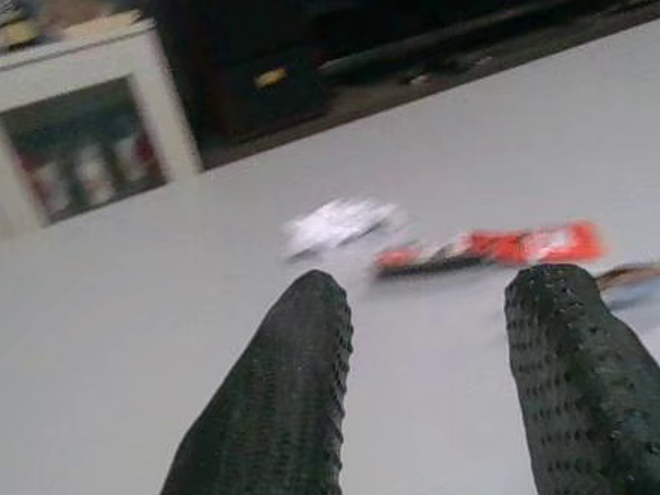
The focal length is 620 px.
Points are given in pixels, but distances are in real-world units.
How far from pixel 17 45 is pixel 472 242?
1.105 m

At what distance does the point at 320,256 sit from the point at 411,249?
0.291ft

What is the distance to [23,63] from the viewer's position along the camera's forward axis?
1.035 m

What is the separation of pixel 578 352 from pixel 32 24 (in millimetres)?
1361

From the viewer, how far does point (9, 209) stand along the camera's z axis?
3.598ft

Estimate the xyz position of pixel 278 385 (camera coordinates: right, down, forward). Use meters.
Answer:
(-0.006, 0.015, 0.068)

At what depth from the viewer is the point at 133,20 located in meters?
1.099

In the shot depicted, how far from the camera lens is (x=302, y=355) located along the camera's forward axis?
0.241 ft

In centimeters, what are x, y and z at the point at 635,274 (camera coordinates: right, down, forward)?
(17.7, 1.6, 34.0)

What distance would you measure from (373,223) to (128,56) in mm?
735

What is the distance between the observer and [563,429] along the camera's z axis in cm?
7.2

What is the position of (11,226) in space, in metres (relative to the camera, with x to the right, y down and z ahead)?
(-0.555, -0.036, 1.107)

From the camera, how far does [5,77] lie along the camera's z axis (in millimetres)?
1032

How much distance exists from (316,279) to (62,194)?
45.94 inches

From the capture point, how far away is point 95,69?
1.072m

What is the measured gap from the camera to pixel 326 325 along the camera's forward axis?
8.2cm

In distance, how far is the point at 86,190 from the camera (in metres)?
1.166

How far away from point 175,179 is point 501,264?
86.8cm
